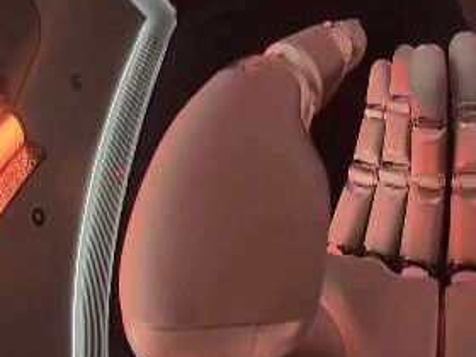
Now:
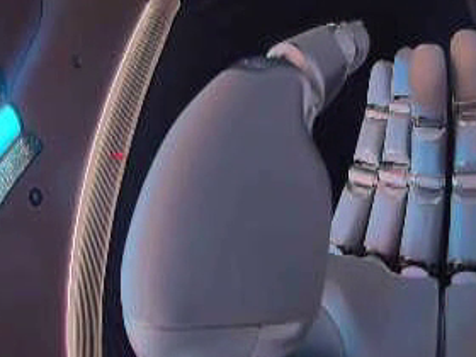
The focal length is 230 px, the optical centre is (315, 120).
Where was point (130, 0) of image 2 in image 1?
[126, 19]
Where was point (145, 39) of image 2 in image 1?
[143, 58]
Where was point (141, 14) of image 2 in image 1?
[139, 33]
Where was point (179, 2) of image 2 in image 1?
[175, 20]
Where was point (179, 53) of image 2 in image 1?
[176, 70]
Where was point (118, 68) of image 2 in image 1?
[116, 88]
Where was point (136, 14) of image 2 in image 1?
[134, 33]
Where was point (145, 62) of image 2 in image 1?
[143, 80]
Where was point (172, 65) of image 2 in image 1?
[170, 82]
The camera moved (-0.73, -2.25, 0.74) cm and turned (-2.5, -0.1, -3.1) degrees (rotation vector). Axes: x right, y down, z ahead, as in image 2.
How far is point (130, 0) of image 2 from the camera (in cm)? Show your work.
Match in image 1: (126, 19)
Lens distortion: too large to triangulate
Estimated depth ≈ 120.7 cm
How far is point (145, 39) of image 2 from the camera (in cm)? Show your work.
Match in image 1: (143, 58)
Lens distortion: too large to triangulate
Estimated depth ≈ 129.3 cm
